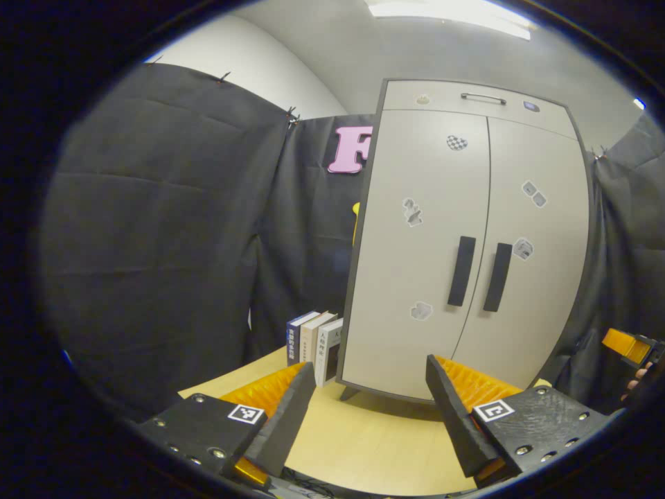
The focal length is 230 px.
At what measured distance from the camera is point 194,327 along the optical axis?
0.859 meters

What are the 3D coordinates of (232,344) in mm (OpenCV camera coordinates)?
(-566, 567, 1018)

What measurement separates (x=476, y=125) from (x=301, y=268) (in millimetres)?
1033

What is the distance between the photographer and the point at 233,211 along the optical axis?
1.050m

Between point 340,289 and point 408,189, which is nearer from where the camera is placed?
point 408,189

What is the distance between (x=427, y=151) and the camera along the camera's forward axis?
1.359 feet

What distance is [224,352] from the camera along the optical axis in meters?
0.972

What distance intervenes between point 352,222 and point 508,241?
2.545 feet

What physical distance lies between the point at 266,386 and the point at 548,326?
1.843ft

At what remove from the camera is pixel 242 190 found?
3.541 feet

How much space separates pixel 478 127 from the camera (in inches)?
13.87

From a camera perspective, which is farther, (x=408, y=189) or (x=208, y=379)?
(x=208, y=379)

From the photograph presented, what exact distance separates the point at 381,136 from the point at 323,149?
796 mm

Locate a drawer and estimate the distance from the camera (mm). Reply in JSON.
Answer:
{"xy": [479, 100], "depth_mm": 338}

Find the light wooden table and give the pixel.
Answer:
(375, 450)

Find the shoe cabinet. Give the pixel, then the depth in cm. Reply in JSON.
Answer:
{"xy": [465, 236], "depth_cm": 35.3}

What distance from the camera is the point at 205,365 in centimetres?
86.1

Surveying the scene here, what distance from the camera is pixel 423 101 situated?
406 millimetres

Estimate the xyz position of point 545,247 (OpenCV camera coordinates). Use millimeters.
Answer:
(437, -8, 301)

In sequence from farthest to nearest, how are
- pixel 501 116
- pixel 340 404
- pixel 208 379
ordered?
pixel 208 379 → pixel 340 404 → pixel 501 116
